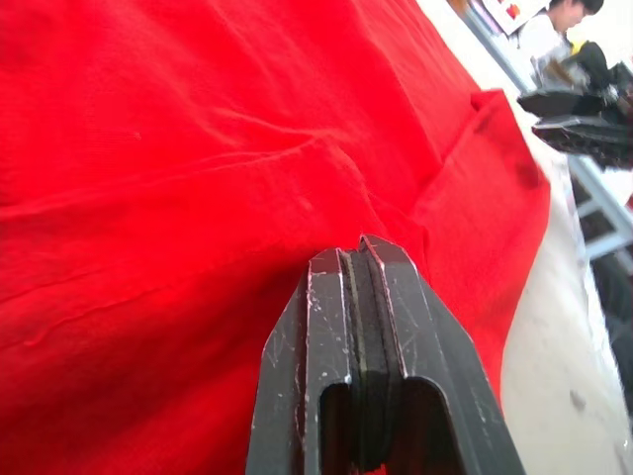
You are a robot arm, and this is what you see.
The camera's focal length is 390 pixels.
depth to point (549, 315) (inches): 7.7
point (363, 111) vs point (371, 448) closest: point (371, 448)
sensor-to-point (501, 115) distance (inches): 10.8
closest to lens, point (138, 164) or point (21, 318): point (21, 318)
